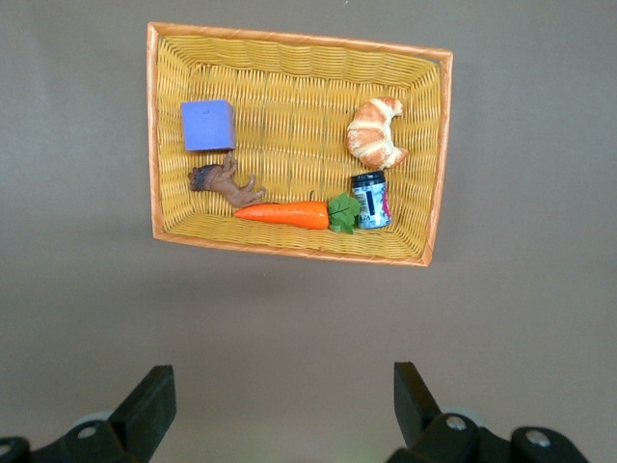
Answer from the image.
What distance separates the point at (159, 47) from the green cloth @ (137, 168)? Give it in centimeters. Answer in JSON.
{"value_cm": null}

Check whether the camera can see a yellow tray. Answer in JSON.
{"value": true}

